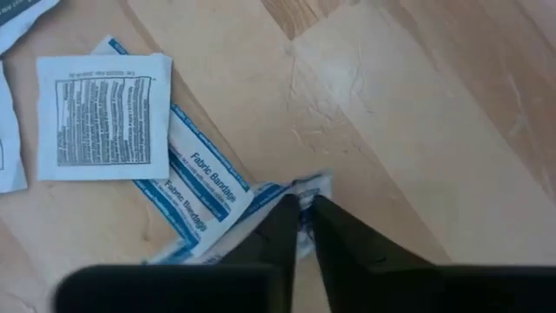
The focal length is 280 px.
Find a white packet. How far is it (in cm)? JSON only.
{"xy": [102, 104], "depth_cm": 9.0}
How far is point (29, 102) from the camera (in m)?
0.092
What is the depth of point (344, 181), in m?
0.091
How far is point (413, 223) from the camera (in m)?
0.093
